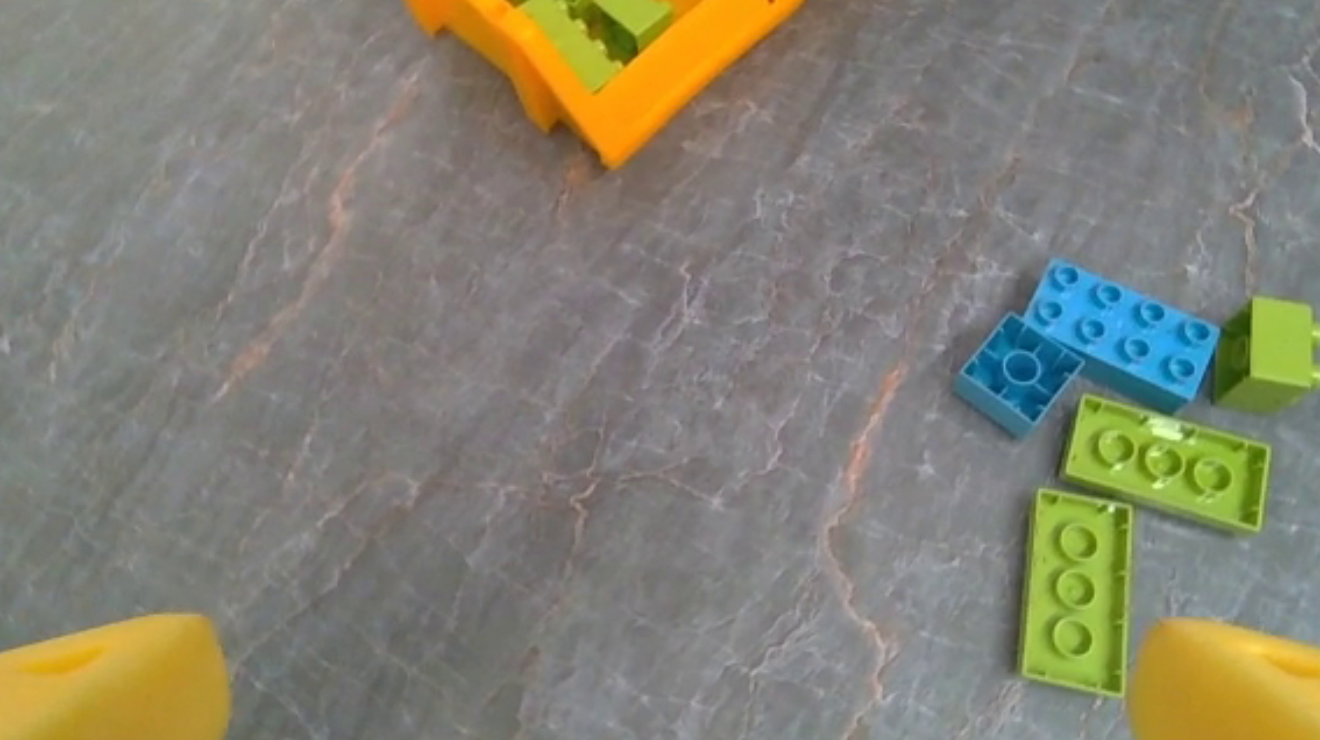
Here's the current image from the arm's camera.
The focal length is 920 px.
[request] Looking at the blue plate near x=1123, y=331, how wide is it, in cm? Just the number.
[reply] 3.7
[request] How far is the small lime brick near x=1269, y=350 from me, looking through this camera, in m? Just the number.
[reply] 0.313
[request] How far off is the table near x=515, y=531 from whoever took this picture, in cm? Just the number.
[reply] 35.1
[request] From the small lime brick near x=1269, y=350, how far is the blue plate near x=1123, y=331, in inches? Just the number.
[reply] 1.8
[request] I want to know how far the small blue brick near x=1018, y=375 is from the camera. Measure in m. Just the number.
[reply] 0.342
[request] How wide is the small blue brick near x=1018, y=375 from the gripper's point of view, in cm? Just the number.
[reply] 3.1
